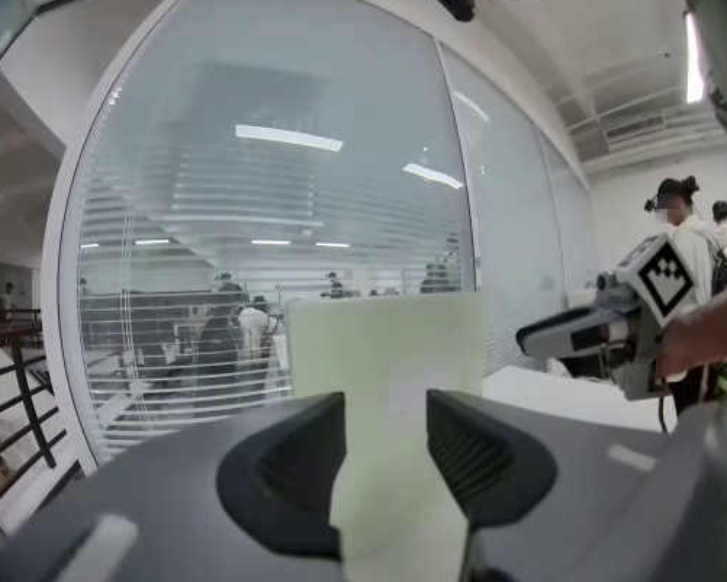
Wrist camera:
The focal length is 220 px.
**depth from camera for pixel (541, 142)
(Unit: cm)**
116.6 cm

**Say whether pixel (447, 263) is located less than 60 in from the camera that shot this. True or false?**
True

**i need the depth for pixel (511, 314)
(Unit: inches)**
30.7 in

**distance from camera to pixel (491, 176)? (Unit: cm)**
76.0 cm

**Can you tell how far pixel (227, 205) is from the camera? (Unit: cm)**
38.6 cm

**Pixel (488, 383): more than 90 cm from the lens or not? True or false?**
False

